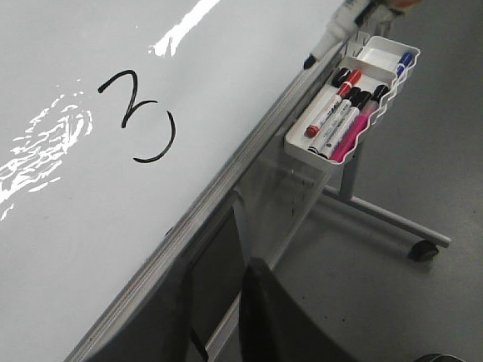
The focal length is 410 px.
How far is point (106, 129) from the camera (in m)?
0.302
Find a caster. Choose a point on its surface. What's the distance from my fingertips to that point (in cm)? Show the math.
Where the fingertips would meet: at (215, 288), depth ≈ 11.6 cm
Caster: at (424, 251), depth ≈ 112.2 cm
Ahead = object depth - fingertip depth = 112.2 - 11.6 = 100.6 cm
Right of the fingertips ≈ 56.2 cm
Down from the fingertips ≈ 18.5 cm
Distance = √(ahead² + right² + down²) = √(100.6² + 56.2² + 18.5²) = 116.7 cm
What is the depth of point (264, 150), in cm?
38.3
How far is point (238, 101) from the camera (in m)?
0.373
